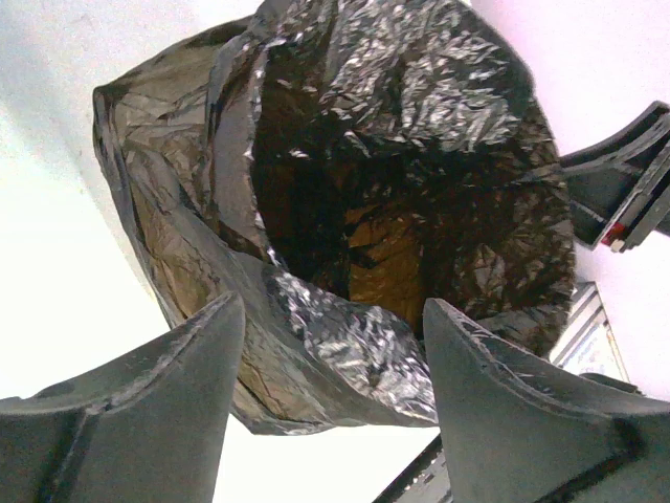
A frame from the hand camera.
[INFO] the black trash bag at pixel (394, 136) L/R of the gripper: right
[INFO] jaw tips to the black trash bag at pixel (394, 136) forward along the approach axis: 15.0 cm
